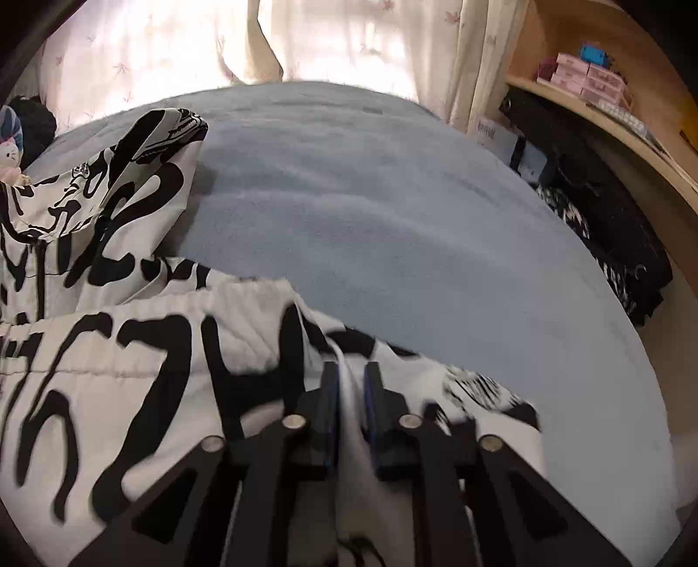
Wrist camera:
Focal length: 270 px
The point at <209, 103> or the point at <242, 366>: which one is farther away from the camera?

the point at <209, 103>

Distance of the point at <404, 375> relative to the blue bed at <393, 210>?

143mm

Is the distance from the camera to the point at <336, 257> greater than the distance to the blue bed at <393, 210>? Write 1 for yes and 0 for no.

0

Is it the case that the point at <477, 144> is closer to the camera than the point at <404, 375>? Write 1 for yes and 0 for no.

0

